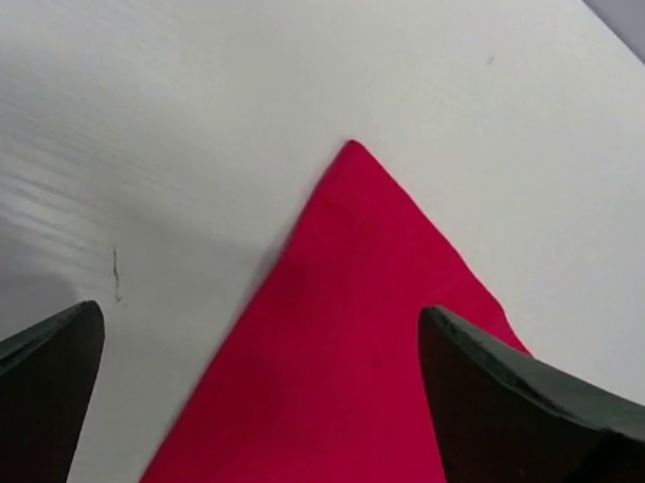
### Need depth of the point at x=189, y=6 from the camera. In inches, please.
6.7

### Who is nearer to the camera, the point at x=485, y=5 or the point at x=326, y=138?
point at x=326, y=138

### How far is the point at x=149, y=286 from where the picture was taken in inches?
6.8

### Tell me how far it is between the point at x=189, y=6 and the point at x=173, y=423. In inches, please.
5.2

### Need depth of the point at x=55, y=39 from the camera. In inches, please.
5.9

